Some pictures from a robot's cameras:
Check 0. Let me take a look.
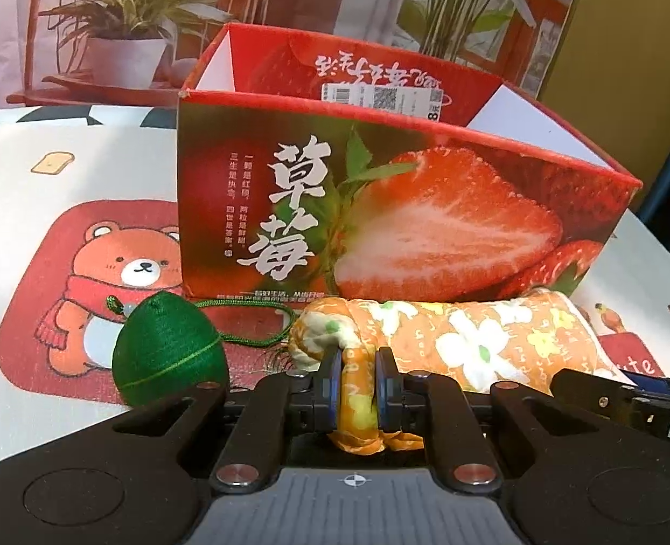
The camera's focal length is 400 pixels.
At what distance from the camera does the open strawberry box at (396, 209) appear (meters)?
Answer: 0.210
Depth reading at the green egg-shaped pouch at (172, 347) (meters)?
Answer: 0.143
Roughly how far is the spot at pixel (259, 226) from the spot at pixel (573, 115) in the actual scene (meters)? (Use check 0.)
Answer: 0.679
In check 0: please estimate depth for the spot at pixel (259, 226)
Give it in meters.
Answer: 0.205
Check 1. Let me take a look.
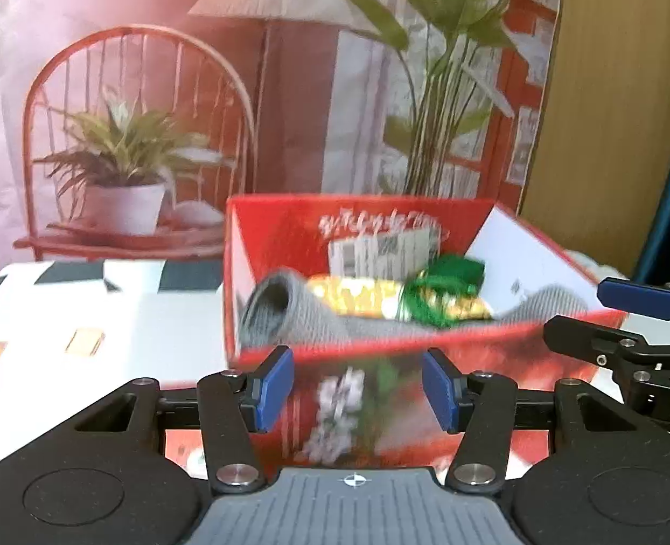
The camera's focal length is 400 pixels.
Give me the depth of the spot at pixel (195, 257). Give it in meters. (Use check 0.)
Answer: 0.214
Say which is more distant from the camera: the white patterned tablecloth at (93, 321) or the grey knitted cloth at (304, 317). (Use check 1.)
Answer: white patterned tablecloth
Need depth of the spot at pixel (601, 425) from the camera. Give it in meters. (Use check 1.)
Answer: 0.074
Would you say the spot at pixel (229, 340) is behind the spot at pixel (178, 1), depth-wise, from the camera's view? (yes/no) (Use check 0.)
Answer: no
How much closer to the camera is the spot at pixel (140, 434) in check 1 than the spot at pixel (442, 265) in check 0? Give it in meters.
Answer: 0.175
